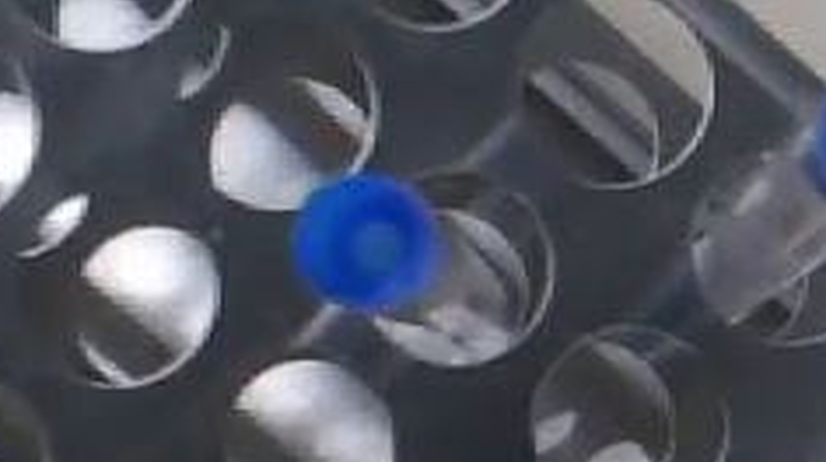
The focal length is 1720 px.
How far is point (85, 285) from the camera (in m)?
0.19
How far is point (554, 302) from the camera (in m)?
0.19
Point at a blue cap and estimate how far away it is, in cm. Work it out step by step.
Position in the image: (372, 239)
Opposite edges: (295, 243), (442, 243)
Apparent span = 442 - 295 = 147 px
Physical span ≈ 1.3 cm
Distance from the camera = focal length * physical span / apparent span = 1720 * 1.3 / 147 = 15.2 cm
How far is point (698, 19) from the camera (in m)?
0.19
